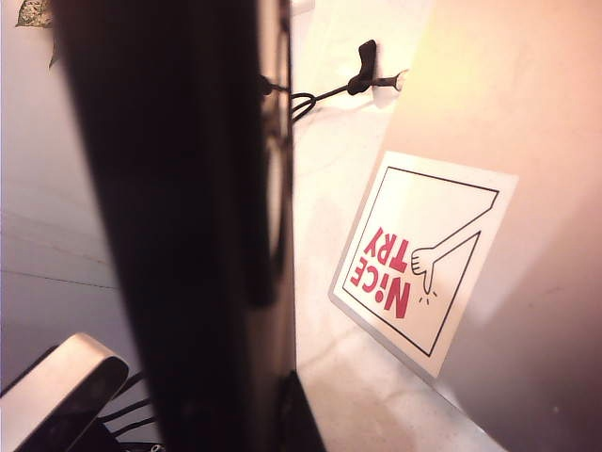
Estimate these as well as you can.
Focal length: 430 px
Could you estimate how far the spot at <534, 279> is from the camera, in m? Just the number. 0.154
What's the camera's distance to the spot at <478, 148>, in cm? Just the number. 19.0
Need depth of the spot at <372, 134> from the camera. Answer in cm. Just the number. 30.2
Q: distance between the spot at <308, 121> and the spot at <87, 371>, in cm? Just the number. 28.5
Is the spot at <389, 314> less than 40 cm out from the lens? yes
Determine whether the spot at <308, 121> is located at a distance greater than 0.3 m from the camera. yes
